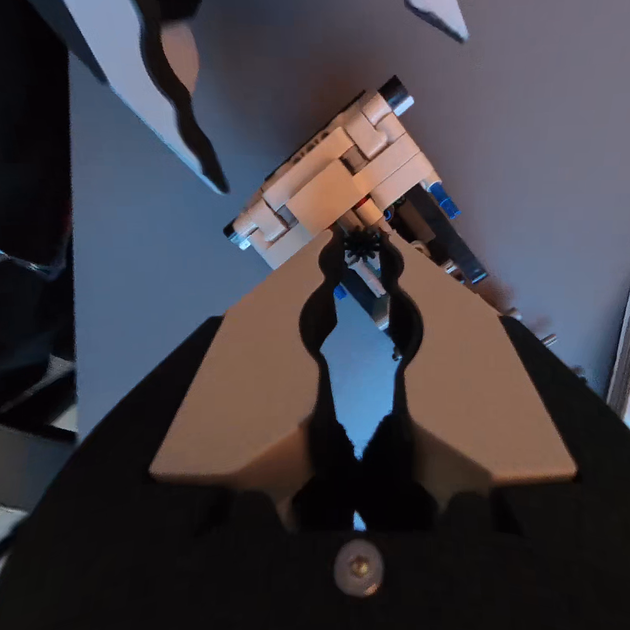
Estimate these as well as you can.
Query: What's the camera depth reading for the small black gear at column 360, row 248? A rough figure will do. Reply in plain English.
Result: Approximately 0.15 metres.
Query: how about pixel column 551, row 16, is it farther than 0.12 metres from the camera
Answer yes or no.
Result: Yes
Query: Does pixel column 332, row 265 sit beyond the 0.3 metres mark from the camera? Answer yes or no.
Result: No
